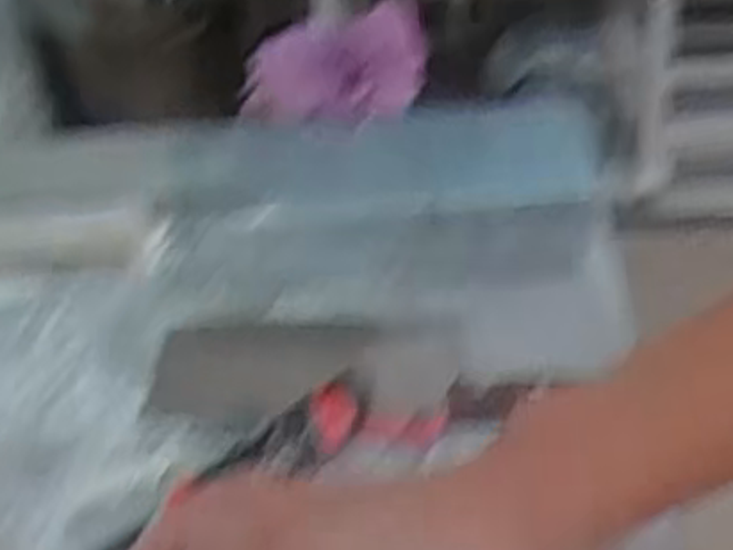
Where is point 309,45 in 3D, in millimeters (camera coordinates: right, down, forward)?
(-42, -170, 878)

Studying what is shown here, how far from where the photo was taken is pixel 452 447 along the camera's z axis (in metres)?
0.762

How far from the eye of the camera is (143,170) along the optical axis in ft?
2.937

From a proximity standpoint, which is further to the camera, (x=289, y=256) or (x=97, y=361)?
(x=289, y=256)

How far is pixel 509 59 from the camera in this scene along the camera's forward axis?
194.0 cm

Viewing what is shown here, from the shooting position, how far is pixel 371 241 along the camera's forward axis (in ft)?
3.023

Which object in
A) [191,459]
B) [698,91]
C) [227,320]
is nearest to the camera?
[191,459]

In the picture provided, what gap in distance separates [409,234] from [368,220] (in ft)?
0.184

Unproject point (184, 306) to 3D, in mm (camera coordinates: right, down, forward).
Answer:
(-132, 23, 867)

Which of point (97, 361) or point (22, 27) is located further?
point (22, 27)

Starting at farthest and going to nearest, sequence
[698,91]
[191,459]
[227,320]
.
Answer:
[698,91]
[227,320]
[191,459]

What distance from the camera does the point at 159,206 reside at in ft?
3.023

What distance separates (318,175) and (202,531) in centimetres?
49.8

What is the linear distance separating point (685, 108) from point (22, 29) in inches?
44.69

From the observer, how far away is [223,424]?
0.795 metres

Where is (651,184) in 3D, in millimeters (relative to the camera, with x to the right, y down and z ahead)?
(509, -161, 2066)

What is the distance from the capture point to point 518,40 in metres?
1.885

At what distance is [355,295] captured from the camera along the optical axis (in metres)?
0.914

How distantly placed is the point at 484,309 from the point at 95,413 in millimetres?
309

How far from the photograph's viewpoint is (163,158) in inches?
34.99

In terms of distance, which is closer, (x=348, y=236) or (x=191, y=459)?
(x=191, y=459)

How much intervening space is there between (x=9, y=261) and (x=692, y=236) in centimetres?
149.5

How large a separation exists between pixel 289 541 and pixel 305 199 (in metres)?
0.529
